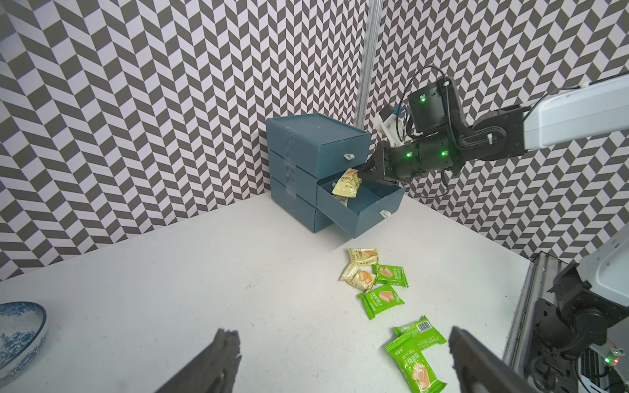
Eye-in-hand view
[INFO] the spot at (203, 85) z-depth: 0.50 m.
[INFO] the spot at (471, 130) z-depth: 0.32 m.
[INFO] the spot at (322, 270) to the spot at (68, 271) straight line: 0.49 m.
